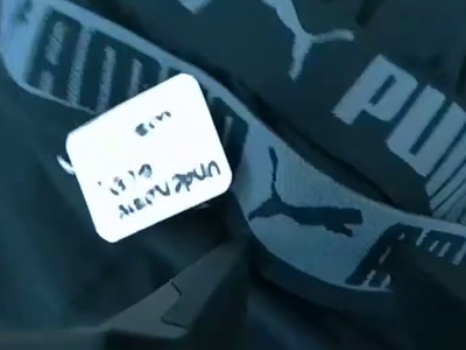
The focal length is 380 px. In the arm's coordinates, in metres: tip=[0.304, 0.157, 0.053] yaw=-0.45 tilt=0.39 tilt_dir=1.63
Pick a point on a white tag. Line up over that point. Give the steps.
White tag: at (146, 158)
Spot straight below the gripper: (324, 253)
Gap right in the picture ≈ -0.051 m
Gap up in the picture ≈ 0.028 m
Picture right, in the arm's axes = (cos(yaw), sin(yaw)) = (cos(-0.45), sin(-0.45)) = (0.900, -0.435)
Picture up, in the arm's axes = (-sin(yaw), cos(yaw)) = (0.435, 0.900)
Move = gap right × picture right + gap up × picture up = -0.051 × (0.900, -0.435) + 0.028 × (0.435, 0.900) = (-0.034, 0.047) m
New position = tip + move = (0.304, 0.157) + (-0.034, 0.047) = (0.270, 0.204) m
Distance to move = √((-0.034)² + 0.047²) = 0.058 m
Lined up before moving (within 0.02 m)? 0.058 ≥ 0.02, so no
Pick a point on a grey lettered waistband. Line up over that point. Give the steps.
Grey lettered waistband: at (309, 215)
Spot straight below the gripper: (324, 253)
Gap right in the picture ≈ -0.004 m
Gap up in the picture ≈ 0.011 m
Picture right, in the arm's axes = (cos(yaw), sin(yaw)) = (cos(-0.45), sin(-0.45)) = (0.900, -0.435)
Picture up, in the arm's axes = (-sin(yaw), cos(yaw)) = (0.435, 0.900)
Move = gap right × picture right + gap up × picture up = -0.004 × (0.900, -0.435) + 0.011 × (0.435, 0.900) = (0.001, 0.012) m
New position = tip + move = (0.304, 0.157) + (0.001, 0.012) = (0.305, 0.169) m
Distance to move = √(0.001² + 0.012²) = 0.012 m
Lined up before moving (within 0.02 m)? 0.012 < 0.02, so yes
